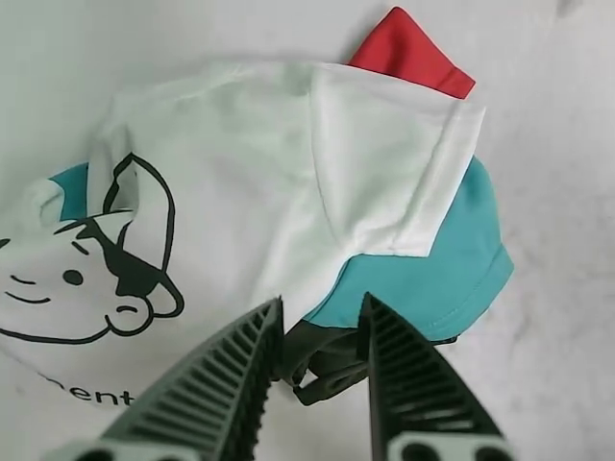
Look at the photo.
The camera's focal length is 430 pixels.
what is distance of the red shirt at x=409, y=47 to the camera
26.3 centimetres
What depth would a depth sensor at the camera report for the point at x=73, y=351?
22.2 centimetres
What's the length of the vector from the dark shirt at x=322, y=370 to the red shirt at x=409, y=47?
20.0 centimetres
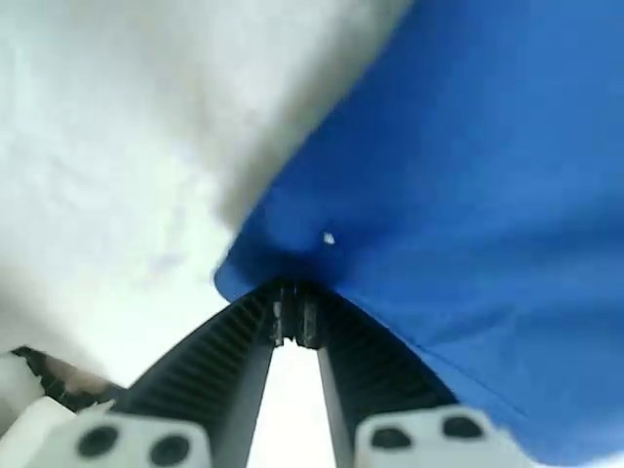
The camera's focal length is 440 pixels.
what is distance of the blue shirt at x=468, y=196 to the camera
11.0 centimetres
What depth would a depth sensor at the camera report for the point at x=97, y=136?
13.2 centimetres
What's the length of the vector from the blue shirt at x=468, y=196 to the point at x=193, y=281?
10.1 centimetres
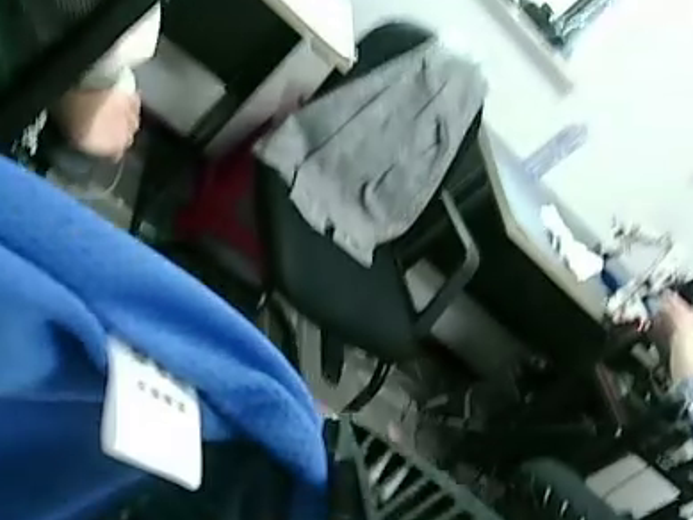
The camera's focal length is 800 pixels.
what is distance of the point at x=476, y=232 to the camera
204.8 centimetres
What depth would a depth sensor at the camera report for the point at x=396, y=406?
230.3 centimetres
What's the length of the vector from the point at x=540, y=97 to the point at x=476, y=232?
68.9 centimetres
